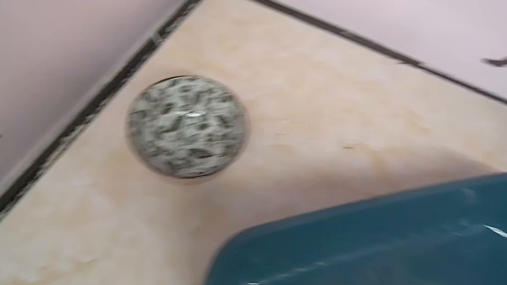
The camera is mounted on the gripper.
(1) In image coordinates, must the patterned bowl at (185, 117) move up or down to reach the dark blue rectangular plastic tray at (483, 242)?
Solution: down
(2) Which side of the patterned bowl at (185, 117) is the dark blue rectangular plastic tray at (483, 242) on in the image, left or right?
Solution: right
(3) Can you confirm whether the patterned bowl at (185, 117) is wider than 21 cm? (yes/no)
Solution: no
